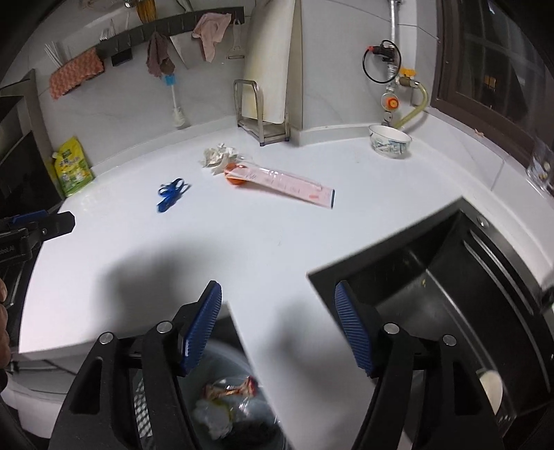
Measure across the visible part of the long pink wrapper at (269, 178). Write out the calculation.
Actual size ~ 17.8 cm
Edge pixels: (234, 168), (333, 198)
Size in the image = sqrt((333 - 234)**2 + (198 - 168)**2) = 103 px
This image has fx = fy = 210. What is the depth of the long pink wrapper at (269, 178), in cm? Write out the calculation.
Distance = focal length * actual size / size in the image = 210 * 17.8 / 103 = 36.3 cm
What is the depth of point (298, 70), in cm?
36.9
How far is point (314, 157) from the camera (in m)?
0.449
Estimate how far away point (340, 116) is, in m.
0.487
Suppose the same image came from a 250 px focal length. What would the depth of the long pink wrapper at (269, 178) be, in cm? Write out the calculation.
Distance = focal length * actual size / size in the image = 250 * 17.8 / 103 = 43.2 cm
